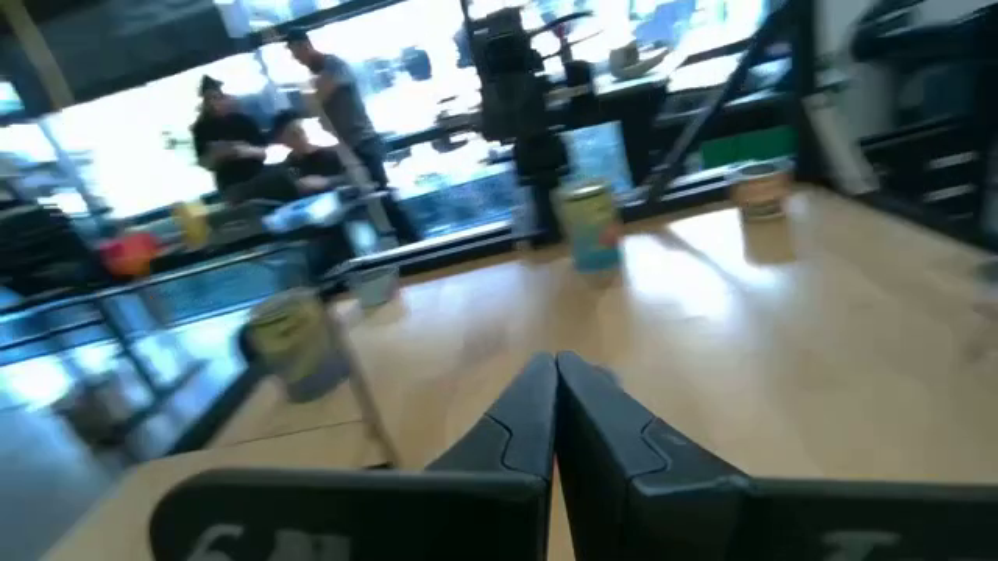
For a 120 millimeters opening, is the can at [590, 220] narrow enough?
yes

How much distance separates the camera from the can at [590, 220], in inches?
approximately 22.8 inches

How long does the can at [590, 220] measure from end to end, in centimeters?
approximately 10.6 centimeters

